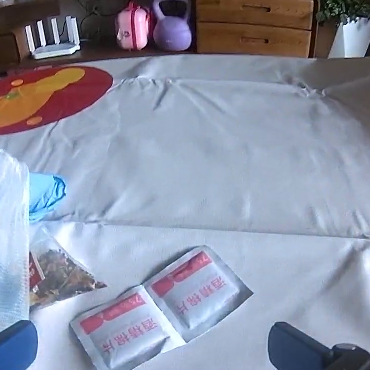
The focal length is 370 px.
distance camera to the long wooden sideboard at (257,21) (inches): 52.4
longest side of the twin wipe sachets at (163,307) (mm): 100
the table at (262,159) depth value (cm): 31.9
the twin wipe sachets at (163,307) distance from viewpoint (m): 0.215
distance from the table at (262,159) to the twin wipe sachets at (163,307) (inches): 7.0
